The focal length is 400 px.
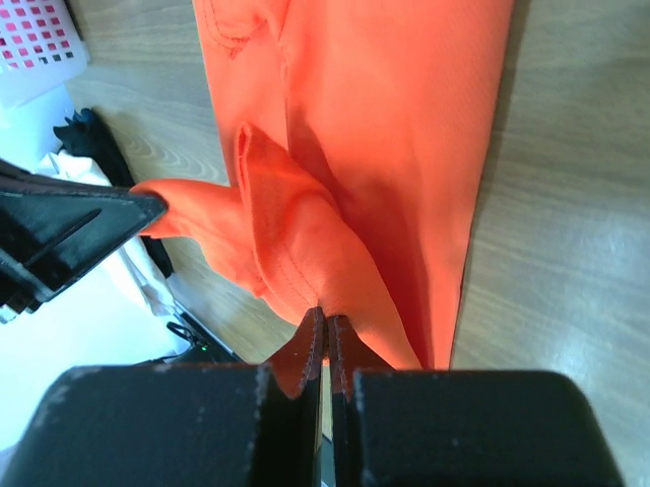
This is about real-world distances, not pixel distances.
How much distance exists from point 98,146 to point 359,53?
1.392 ft

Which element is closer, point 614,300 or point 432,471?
point 432,471

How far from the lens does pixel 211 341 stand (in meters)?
0.580

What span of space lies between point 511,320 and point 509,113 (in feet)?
0.307

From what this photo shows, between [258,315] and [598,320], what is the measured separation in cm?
31.6

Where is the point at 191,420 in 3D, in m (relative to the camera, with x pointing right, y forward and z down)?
(-0.013, 0.033, 0.016)

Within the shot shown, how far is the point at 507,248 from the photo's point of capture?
0.529 ft

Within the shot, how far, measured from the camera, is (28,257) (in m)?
0.215

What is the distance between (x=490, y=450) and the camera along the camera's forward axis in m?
0.030

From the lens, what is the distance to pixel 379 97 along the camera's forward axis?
0.169 metres

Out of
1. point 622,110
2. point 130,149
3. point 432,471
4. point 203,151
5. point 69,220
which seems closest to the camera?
point 432,471

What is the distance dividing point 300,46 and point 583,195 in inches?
5.47

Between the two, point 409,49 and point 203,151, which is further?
point 203,151

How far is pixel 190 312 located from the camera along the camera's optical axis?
62.1 centimetres

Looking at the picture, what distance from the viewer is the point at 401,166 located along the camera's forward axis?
17.8cm

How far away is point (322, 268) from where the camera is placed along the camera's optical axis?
168mm

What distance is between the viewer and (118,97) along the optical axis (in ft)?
1.324

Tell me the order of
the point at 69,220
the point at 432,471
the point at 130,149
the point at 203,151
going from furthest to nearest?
the point at 130,149 → the point at 203,151 → the point at 69,220 → the point at 432,471

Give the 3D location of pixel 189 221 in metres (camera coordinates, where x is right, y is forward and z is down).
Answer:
(-0.091, 0.233, -0.009)

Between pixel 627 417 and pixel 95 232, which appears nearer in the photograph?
pixel 627 417

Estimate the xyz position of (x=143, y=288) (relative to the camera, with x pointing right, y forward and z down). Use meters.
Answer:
(-0.275, 0.534, 0.074)

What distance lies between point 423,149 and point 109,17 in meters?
0.330

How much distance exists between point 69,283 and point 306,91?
18.7cm
